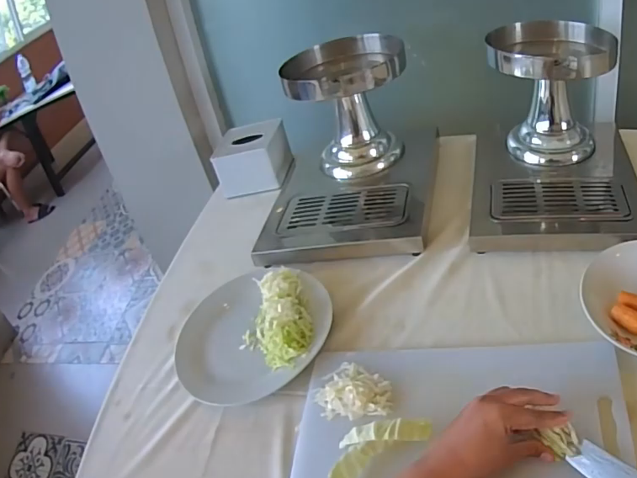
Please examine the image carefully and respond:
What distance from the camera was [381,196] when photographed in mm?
795

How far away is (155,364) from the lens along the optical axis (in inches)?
28.41

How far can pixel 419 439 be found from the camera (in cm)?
47.0

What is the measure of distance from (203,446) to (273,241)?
1.055 feet

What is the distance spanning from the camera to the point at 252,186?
0.974 meters

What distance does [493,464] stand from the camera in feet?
1.328

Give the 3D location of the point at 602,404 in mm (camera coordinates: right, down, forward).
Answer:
(284, 167, 448)

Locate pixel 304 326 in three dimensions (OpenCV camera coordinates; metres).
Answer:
(-0.019, 0.107, 0.644)

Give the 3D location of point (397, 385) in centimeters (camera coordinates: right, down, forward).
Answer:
(8.5, 16.1, 55.3)

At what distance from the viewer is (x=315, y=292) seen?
0.690 m

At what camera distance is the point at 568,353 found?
1.708 feet

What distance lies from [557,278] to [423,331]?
190mm

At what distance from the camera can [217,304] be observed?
71.5cm

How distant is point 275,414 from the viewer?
22.70 inches

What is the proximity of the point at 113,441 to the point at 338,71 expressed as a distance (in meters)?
0.644
